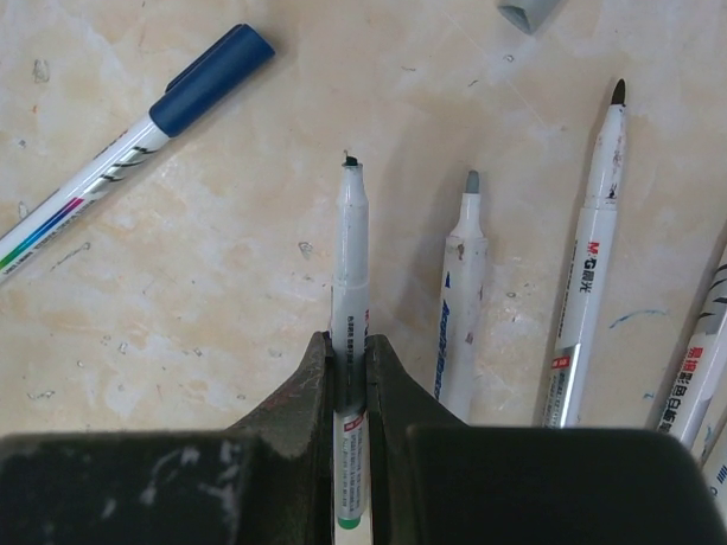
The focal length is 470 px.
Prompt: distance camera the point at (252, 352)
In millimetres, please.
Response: 162mm

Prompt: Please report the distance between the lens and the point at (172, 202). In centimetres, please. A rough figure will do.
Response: 16cm

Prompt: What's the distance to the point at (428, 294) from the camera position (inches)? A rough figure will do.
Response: 6in

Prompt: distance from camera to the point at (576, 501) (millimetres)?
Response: 31mm

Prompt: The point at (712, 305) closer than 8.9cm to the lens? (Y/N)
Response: N

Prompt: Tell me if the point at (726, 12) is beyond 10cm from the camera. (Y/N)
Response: Y

